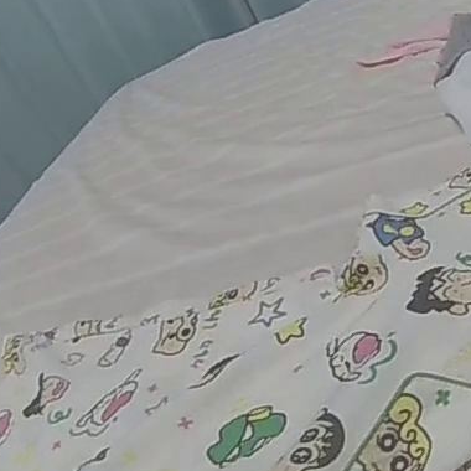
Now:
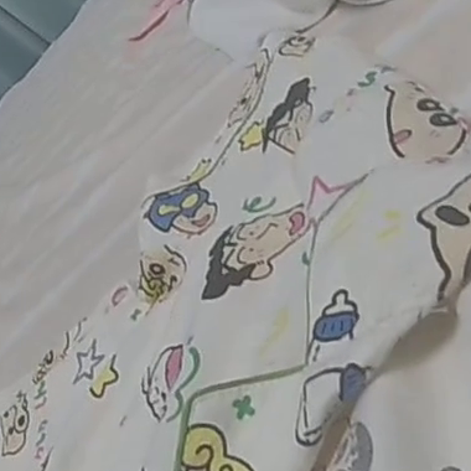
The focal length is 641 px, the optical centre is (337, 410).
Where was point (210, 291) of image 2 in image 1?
[413, 306]
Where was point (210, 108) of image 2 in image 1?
[432, 163]
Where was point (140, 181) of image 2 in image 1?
[357, 192]
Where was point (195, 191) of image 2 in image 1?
[411, 225]
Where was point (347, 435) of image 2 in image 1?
out of view
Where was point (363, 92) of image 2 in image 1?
out of view
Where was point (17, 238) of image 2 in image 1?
[201, 182]
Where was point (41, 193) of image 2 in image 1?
[235, 155]
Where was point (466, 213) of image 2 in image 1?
out of view
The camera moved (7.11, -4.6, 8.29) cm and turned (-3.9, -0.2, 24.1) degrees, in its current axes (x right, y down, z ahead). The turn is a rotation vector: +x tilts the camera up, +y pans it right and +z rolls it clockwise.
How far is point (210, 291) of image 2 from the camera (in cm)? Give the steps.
Match in image 1: (413, 306)
Lens distortion: small
With the camera's turn undone = (413, 306) rotated by (3.9, 0.2, -24.1) degrees = (357, 239)
Shift in x = 357 - 210 = 147 px
Pixels from centre = 357 - 337 = 20 px
Depth = (focal length × move right - pixels from centre × move ahead) / shift = (641 × 7.11 - 20 × 8.29) / 147 = (4557.51 - 165.8) / 147 = 4391.71 / 147 = 29.9 cm
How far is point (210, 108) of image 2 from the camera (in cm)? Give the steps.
Match in image 1: (432, 163)
Lens distortion: too large to triangulate
Depth by eye ≈ 41.8 cm
